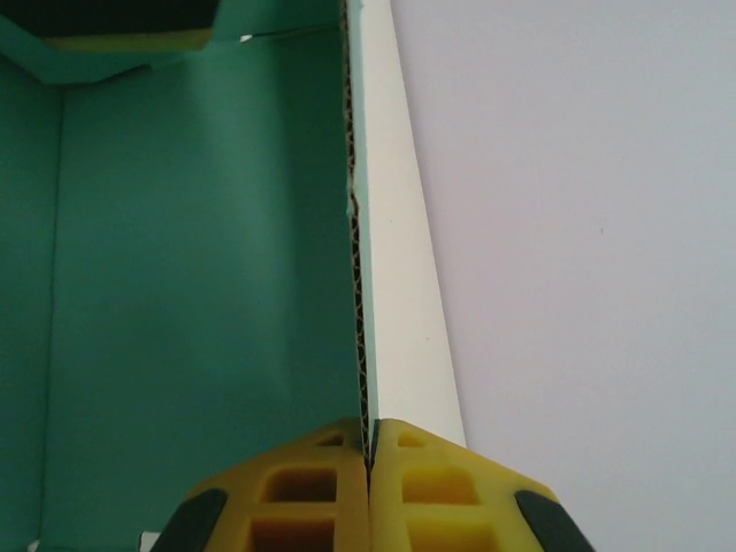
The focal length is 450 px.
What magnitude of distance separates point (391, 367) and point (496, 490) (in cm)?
31.8

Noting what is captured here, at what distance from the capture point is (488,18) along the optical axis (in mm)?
424

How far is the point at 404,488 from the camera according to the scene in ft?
0.228

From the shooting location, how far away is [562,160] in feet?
1.439

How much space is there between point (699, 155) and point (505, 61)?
194 mm

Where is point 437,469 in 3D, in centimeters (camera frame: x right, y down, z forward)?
(1.1, 3.1, 7.2)

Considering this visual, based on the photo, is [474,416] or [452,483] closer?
[452,483]

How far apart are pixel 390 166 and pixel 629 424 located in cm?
39.6

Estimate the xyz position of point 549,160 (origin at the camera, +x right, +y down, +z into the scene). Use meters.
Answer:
(0.177, -0.114, 0.443)

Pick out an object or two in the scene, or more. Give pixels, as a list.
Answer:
- paper box (196, 266)

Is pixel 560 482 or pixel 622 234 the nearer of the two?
pixel 622 234

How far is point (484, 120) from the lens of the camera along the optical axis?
1.490ft

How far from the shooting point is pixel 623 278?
0.454m

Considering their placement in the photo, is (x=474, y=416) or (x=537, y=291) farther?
(x=474, y=416)

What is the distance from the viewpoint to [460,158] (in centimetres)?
47.6

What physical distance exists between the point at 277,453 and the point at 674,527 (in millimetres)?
642

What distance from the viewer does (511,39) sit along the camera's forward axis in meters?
0.422

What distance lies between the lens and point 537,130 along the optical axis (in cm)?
43.8
